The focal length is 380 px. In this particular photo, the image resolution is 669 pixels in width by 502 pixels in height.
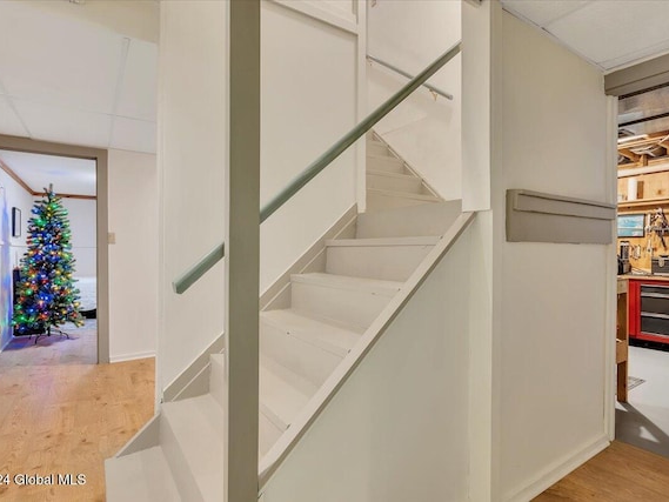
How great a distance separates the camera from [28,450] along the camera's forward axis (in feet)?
7.69

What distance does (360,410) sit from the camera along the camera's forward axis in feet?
4.08

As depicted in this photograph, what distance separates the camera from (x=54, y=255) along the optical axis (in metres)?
5.76

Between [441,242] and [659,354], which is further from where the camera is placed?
[659,354]

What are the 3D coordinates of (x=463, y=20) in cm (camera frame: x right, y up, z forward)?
(56, 100, 162)

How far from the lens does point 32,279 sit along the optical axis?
18.4 ft

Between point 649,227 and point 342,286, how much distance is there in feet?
17.1

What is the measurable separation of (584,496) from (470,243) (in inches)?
51.5

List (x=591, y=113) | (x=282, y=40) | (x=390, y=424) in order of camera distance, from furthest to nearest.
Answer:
(x=282, y=40)
(x=591, y=113)
(x=390, y=424)

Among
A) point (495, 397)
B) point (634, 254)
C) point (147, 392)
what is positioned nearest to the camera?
point (495, 397)

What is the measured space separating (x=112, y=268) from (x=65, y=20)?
9.05ft

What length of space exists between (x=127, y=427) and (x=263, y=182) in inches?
76.4

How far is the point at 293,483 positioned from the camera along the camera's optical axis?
3.60 ft

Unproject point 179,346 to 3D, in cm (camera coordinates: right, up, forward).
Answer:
(-92, -57, 227)

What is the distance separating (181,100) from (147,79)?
0.82m

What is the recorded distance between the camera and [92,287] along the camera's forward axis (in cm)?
769

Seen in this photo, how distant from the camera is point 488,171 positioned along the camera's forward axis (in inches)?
60.9

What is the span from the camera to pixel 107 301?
4205 mm

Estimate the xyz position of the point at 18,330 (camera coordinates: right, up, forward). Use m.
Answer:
(-4.59, -1.16, 5.59)

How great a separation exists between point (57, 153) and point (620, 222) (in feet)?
23.6

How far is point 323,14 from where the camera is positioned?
8.57 ft

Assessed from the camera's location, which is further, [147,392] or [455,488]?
[147,392]
